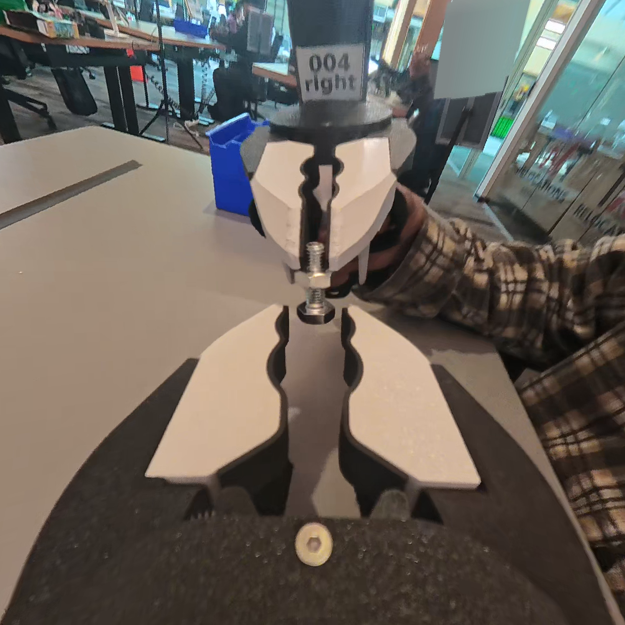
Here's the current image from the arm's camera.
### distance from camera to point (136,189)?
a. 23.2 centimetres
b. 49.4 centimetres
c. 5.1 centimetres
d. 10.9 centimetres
b

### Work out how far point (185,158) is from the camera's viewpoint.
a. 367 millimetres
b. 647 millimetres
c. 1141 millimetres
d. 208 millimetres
b

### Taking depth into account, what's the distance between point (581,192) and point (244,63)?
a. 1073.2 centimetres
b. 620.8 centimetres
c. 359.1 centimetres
c

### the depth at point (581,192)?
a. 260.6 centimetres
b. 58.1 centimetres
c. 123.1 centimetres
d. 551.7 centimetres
a

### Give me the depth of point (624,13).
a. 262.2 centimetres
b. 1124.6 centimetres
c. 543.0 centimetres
a

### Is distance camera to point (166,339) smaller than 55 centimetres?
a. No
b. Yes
b

